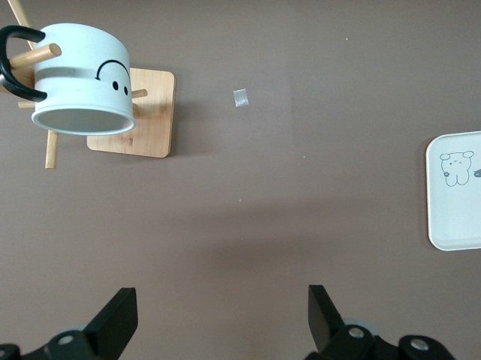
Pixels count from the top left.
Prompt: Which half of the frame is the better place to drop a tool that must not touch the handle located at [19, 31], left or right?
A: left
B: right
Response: B

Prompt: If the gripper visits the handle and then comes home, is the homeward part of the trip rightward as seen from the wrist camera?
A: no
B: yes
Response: B

